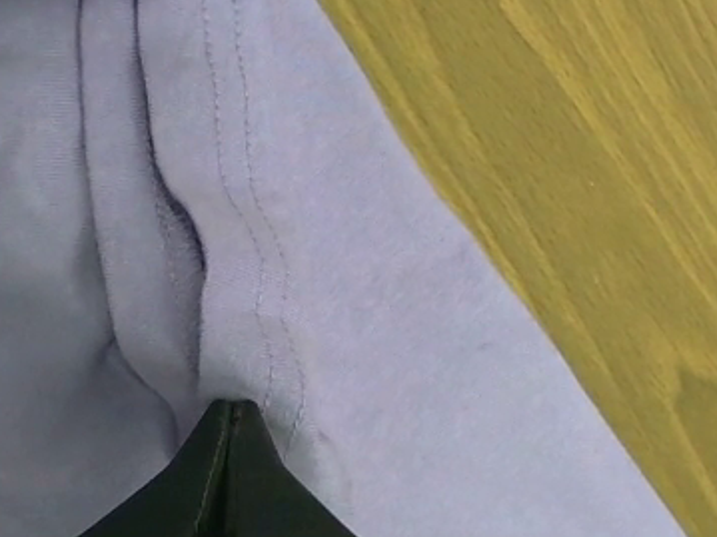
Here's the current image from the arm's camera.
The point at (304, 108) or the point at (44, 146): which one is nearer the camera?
point at (44, 146)

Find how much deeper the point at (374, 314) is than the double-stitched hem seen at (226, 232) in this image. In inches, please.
1.4

